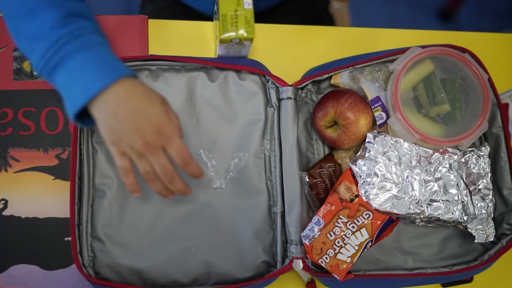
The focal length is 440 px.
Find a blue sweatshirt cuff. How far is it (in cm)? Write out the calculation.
Pixel: (86, 77)
Edge pixels: (66, 111), (106, 45)
Size in pixels = √((106 - 66)² + (111 - 45)²) = 77 px
Actual size ≈ 6.8 cm
Distance from the camera = focal length · actual size / size in pixels = 440 · 6.8 / 77 = 38.9 cm
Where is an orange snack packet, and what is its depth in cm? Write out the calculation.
Pixel: (344, 227)
Edge pixels: (323, 266), (361, 198)
Size in pixels = √((361 - 323)² + (266 - 198)²) = 78 px
Actual size ≈ 8.7 cm
Distance from the camera = focal length · actual size / size in pixels = 440 · 8.7 / 78 = 49.1 cm
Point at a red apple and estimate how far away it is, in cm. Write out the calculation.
Pixel: (342, 118)
Edge pixels: (328, 91), (357, 144)
Size in pixels = √((357 - 328)² + (144 - 91)²) = 60 px
Actual size ≈ 7.1 cm
Distance from the camera = focal length · actual size / size in pixels = 440 · 7.1 / 60 = 52.1 cm
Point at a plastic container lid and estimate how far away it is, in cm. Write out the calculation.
Pixel: (438, 98)
Edge pixels: (390, 69), (486, 128)
Size in pixels = √((486 - 390)² + (128 - 69)²) = 113 px
Actual size ≈ 13.4 cm
Distance from the camera = focal length · actual size / size in pixels = 440 · 13.4 / 113 = 52.2 cm
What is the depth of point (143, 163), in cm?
39.8
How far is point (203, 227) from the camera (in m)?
0.501
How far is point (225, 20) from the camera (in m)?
0.500
